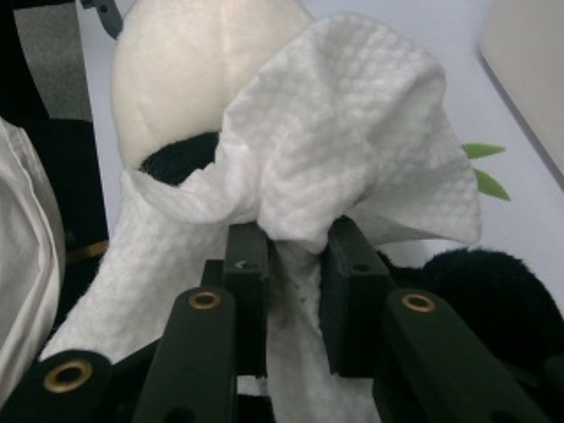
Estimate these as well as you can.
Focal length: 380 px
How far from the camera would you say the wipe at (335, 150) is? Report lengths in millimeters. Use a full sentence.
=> The wipe at (335, 150) lies at roughly 90 millimeters from the camera.
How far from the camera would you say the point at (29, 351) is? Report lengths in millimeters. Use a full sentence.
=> The point at (29, 351) lies at roughly 290 millimeters from the camera.
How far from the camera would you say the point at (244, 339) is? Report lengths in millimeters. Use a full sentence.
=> The point at (244, 339) lies at roughly 76 millimeters from the camera.
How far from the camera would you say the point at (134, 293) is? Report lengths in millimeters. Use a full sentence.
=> The point at (134, 293) lies at roughly 90 millimeters from the camera.
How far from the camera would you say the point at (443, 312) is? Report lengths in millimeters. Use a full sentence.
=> The point at (443, 312) lies at roughly 68 millimeters from the camera.
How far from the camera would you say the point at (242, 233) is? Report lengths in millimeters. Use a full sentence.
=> The point at (242, 233) lies at roughly 91 millimeters from the camera.
